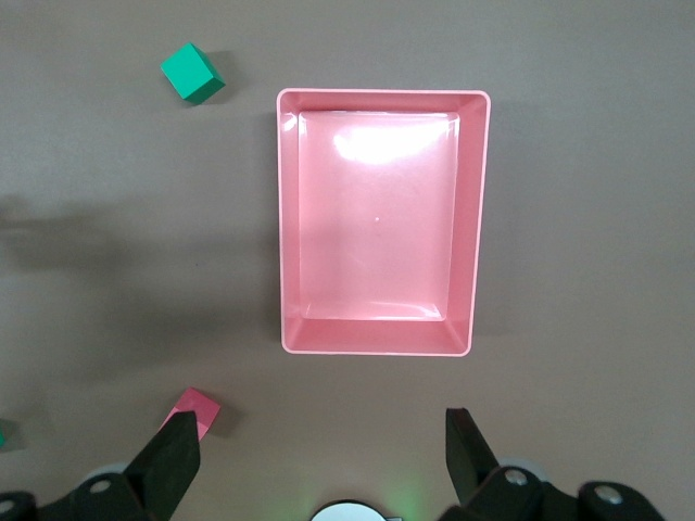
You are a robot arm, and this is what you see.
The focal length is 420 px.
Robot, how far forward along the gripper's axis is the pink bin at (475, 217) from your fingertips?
~34.7 centimeters

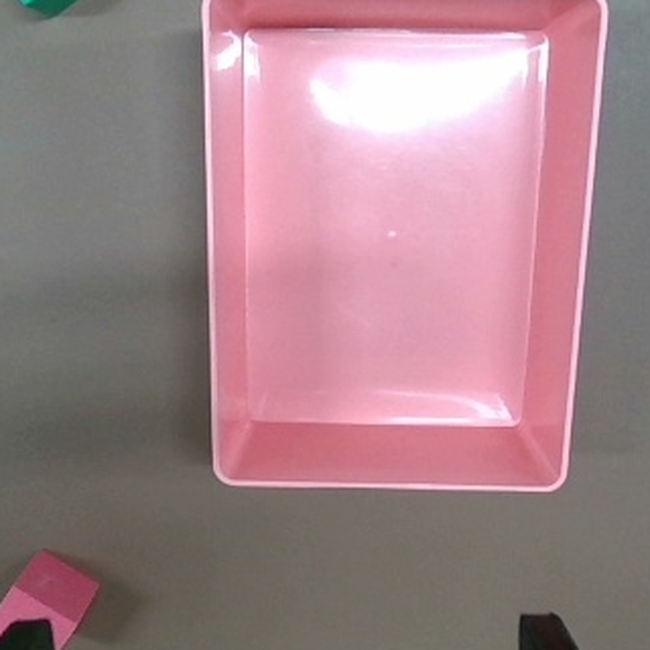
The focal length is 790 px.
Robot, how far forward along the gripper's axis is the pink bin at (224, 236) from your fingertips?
~37.9 centimeters

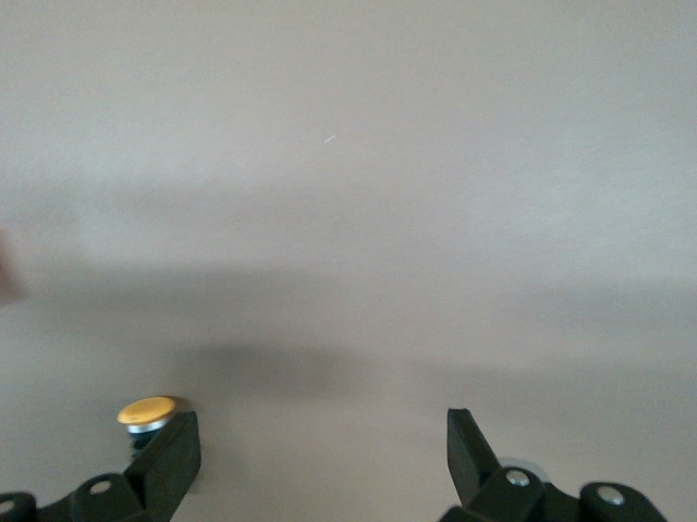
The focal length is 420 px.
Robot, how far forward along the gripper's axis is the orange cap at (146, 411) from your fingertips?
~16.1 centimeters

